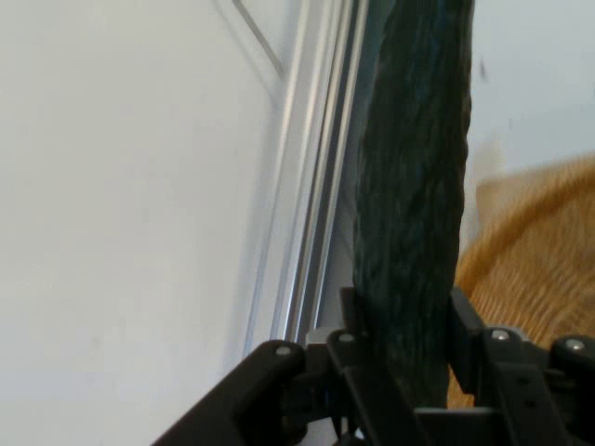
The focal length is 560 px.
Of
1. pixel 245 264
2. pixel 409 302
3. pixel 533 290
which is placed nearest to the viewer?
pixel 409 302

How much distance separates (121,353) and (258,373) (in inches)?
15.20

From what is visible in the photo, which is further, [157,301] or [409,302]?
[157,301]

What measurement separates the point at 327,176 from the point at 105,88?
23.6 cm

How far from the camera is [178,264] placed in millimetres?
516

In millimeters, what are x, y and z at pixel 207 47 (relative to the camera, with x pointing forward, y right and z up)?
(532, -85, 165)

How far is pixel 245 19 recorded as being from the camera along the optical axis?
1.899ft

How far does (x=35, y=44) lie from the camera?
0.406 m

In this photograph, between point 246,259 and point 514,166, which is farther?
point 246,259

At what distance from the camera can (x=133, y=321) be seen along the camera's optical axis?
1.585ft

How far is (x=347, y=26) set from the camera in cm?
61.1

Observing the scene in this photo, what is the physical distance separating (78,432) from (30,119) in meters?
0.244

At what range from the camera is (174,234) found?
20.15 inches

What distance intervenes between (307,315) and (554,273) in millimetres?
266

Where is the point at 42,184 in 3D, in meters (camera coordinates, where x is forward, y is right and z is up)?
(0.414, -0.187, 0.028)

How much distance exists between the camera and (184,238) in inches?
20.54

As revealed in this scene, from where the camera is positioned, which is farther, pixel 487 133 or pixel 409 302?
pixel 487 133

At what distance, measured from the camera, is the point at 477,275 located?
34.5 centimetres

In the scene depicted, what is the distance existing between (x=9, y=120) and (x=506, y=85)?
373 millimetres

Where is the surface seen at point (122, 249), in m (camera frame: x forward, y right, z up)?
(0.470, -0.146, -0.023)

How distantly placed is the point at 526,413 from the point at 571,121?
0.372 meters

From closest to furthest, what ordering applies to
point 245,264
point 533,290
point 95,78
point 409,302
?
point 409,302 < point 533,290 < point 95,78 < point 245,264

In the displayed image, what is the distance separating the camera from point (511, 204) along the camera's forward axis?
331 mm
